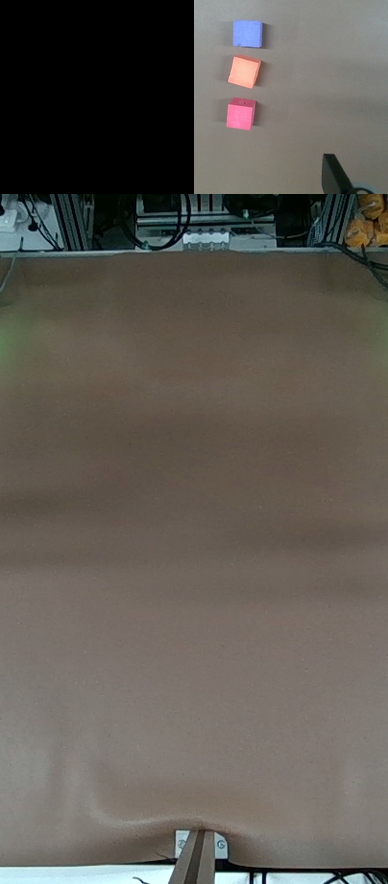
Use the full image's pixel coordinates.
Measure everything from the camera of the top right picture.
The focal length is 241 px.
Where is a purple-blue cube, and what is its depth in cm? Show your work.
Position in the image: (247, 33)
Edges: (232, 33), (262, 34)
Span in the image = sqrt((262 - 232)^2 + (34 - 33)^2) = 30 px
True span ≈ 6.8 cm
Distance = focal length * true span / span in the image = 241 * 6.8 / 30 = 54.6 cm
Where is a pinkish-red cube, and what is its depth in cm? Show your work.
Position in the image: (241, 114)
Edges: (238, 128), (243, 98)
Span in the image = sqrt((243 - 238)^2 + (128 - 98)^2) = 30 px
True span ≈ 7.6 cm
Distance = focal length * true span / span in the image = 241 * 7.6 / 30 = 61.1 cm
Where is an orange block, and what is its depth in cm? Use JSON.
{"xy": [245, 72], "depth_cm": 56.4}
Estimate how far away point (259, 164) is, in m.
0.662
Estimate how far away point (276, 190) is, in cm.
67.3
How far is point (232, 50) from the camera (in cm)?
61.4
